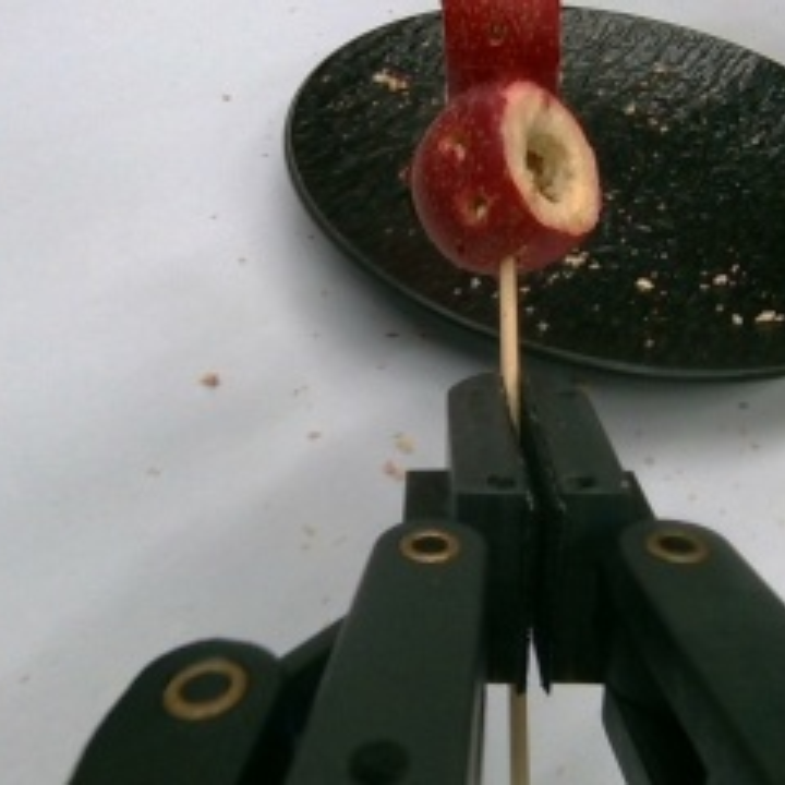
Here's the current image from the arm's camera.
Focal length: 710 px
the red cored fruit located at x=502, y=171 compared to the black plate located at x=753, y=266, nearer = the red cored fruit
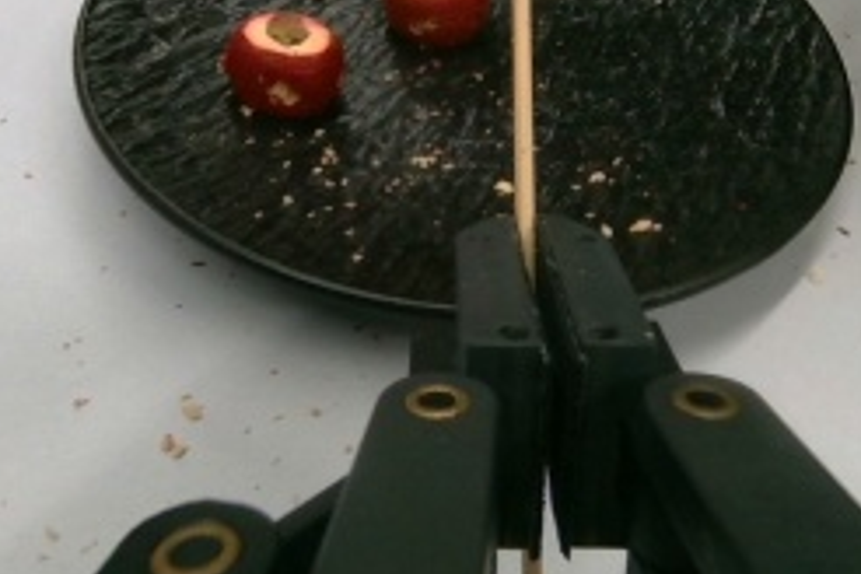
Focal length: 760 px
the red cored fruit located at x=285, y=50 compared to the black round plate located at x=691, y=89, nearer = the red cored fruit
